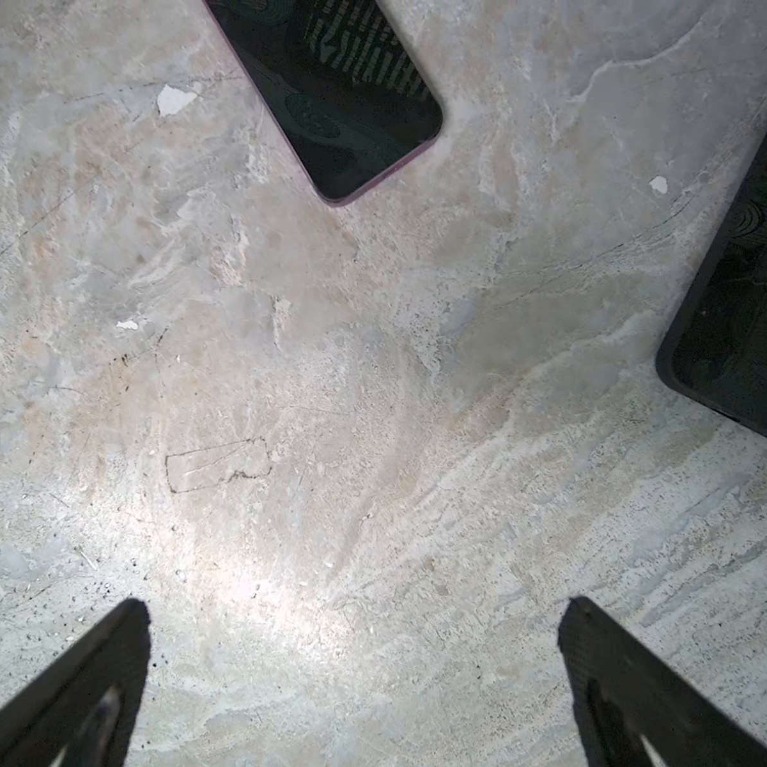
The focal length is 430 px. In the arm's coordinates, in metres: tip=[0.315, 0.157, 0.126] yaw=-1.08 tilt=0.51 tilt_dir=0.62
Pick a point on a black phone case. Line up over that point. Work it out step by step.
Black phone case: at (766, 150)
Where the gripper would land: (362, 497)
Offset right in the picture ≈ 0.188 m
Offset up in the picture ≈ 0.155 m
Picture right, in the arm's axes = (cos(yaw), sin(yaw)) = (cos(-1.08), sin(-1.08)) = (0.471, -0.882)
Picture up, in the arm's axes = (-sin(yaw), cos(yaw)) = (0.882, 0.471)
Move = offset right · picture right + offset up · picture up = 0.188 · (0.471, -0.882) + 0.155 · (0.882, 0.471) = (0.225, -0.093) m
New position = tip + move = (0.315, 0.157) + (0.225, -0.093) = (0.540, 0.064) m
Length of the move = √(0.225² + (-0.093)²) = 0.243 m
Lined up already (within 0.02 m)? 0.243 ≥ 0.02, so no
